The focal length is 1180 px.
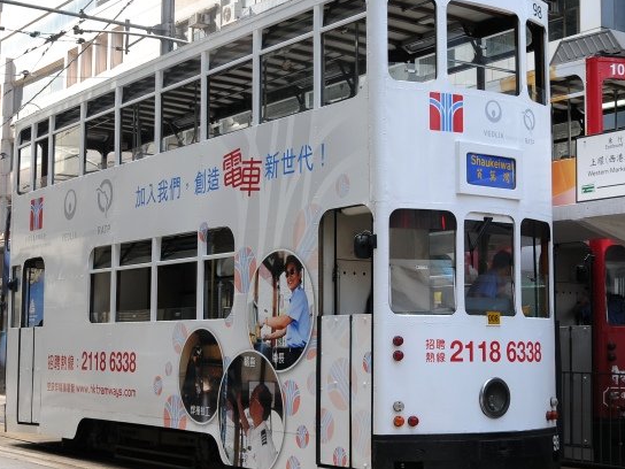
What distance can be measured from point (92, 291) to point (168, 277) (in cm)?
174

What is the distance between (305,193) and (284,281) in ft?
2.68

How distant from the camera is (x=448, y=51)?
10204mm

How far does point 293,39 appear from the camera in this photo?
35.4 ft

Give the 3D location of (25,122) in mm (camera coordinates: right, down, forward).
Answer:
(-3872, -1514, 16021)

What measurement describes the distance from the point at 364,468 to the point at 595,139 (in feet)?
15.3

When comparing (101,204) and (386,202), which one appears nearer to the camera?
(386,202)

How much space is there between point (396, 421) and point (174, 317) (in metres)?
3.50

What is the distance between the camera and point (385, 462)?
9.45 meters

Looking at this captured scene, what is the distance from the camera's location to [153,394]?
1247 centimetres

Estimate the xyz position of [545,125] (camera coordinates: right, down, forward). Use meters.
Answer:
(2.15, -1.00, 10.86)

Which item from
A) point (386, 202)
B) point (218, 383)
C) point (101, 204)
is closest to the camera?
point (386, 202)

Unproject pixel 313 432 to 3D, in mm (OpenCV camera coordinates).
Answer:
(5, 1700, 10163)

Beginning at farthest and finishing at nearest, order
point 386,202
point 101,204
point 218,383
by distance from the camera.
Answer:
point 101,204 → point 218,383 → point 386,202

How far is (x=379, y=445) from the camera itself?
9457mm

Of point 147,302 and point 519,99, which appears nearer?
point 519,99

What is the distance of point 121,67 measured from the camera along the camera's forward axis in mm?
45625

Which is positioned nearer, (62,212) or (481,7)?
(481,7)

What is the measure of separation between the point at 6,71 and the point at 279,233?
46053 mm

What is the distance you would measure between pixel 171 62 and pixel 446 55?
142 inches

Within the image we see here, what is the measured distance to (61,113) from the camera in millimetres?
14936

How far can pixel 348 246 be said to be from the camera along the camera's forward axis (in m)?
10.3

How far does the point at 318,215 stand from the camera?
33.8ft
